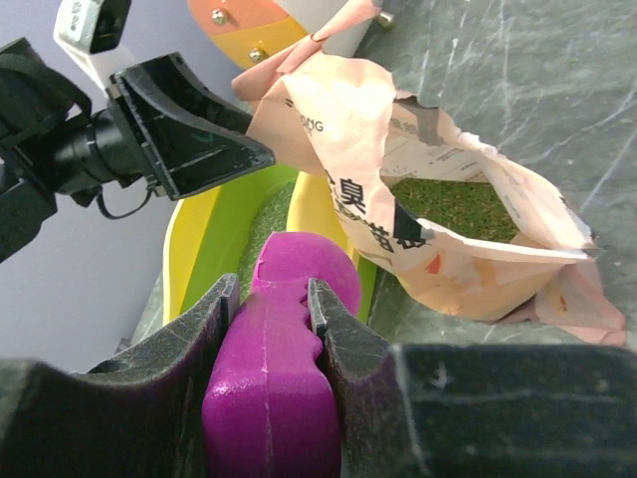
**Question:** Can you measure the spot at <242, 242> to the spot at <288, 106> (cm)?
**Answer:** About 35.0 cm

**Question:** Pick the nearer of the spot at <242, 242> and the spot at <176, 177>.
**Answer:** The spot at <176, 177>

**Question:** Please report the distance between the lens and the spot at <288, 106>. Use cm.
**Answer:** About 33.1 cm

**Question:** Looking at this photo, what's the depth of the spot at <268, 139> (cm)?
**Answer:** About 35.7 cm

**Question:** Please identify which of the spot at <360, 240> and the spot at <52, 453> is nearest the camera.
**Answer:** The spot at <52, 453>

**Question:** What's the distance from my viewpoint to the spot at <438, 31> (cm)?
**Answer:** About 60.2 cm

